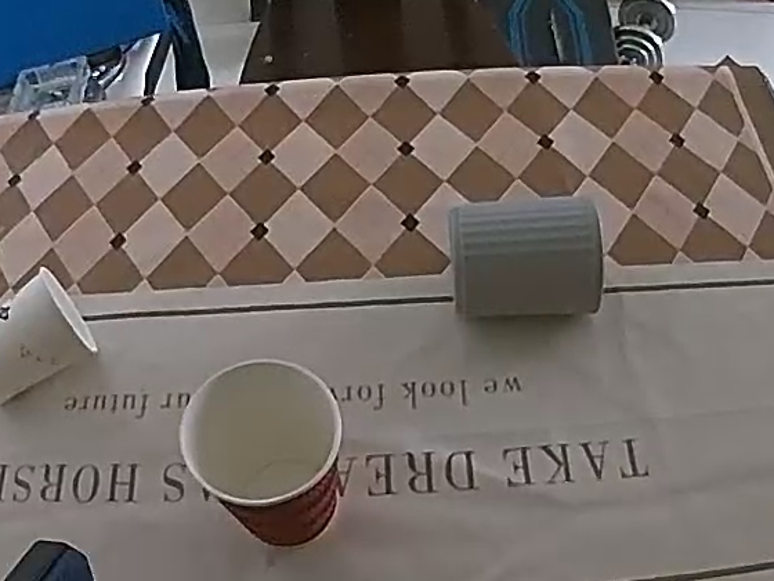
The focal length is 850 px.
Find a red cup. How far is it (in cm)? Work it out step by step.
Position in the image: (260, 426)
Edge pixels: (182, 449), (339, 456)
Size in the image = sqrt((339 - 182)^2 + (456 - 449)^2) = 157 px
Real size ≈ 9.0 cm
Depth = focal length * real size / size in the image = 850 * 9.0 / 157 = 48.7 cm
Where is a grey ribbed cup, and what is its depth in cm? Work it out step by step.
Position in the image: (530, 257)
Edge pixels: (450, 260), (602, 254)
Size in the image = sqrt((602 - 450)^2 + (260 - 254)^2) = 152 px
Real size ≈ 10.3 cm
Depth = focal length * real size / size in the image = 850 * 10.3 / 152 = 57.6 cm
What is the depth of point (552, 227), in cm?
57.7
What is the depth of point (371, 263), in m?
0.665
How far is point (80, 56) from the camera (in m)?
1.259
